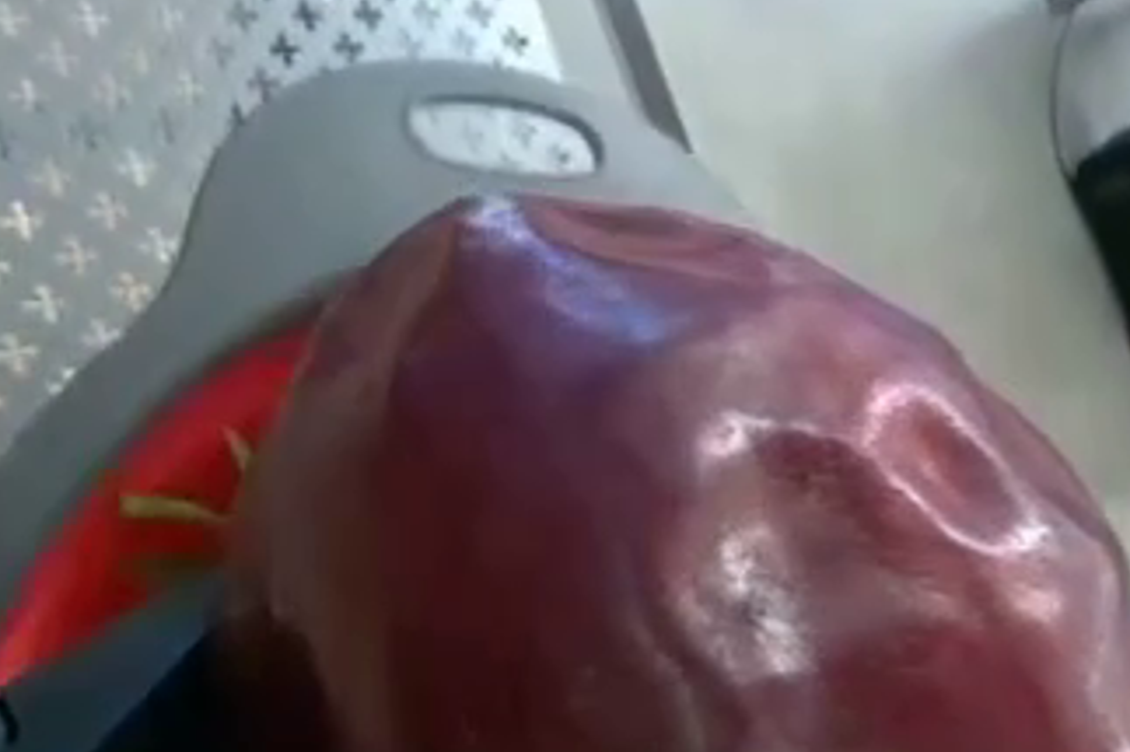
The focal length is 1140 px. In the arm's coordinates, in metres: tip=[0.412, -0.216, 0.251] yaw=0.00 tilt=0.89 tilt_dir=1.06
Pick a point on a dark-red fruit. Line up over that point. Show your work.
Dark-red fruit: at (722, 631)
Spot straight below the gripper: (649, 607)
Error right in the picture ~ -0.025 m (measured in the arm's xy plane; from this camera angle, the point appears right of the landing spot)
Error up in the picture ~ -0.012 m
Picture right, in the arm's axes = (cos(yaw), sin(yaw)) = (cos(0.00), sin(0.00)) = (1.000, 0.000)
Picture up, in the arm's axes = (-sin(yaw), cos(yaw)) = (0.000, 1.000)
Move = error right * picture right + error up * picture up = -0.025 * (1.000, 0.000) + (-0.012) * (0.000, 1.000) = (-0.025, -0.012) m
New position = tip + move = (0.412, -0.216) + (-0.025, -0.012) = (0.387, -0.228) m
Distance to move = sqrt((-0.025)**2 + (-0.012)**2) = 0.028 m
Lined up before the move (within 0.02 m)? 0.028 >= 0.02, so no
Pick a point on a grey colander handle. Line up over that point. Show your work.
Grey colander handle: at (502, 134)
Spot straight below the gripper: (649, 607)
Error right in the picture ~ 0.003 m
Error up in the picture ~ 0.080 m
Picture right, in the arm's axes = (cos(yaw), sin(yaw)) = (cos(0.00), sin(0.00)) = (1.000, 0.000)
Picture up, in the arm's axes = (-sin(yaw), cos(yaw)) = (0.000, 1.000)
Move = error right * picture right + error up * picture up = 0.003 * (1.000, 0.000) + 0.080 * (0.000, 1.000) = (0.003, 0.080) m
New position = tip + move = (0.412, -0.216) + (0.003, 0.080) = (0.415, -0.136) m
Distance to move = sqrt(0.003**2 + 0.080**2) = 0.080 m
Lined up before the move (within 0.02 m)? 0.080 >= 0.02, so no
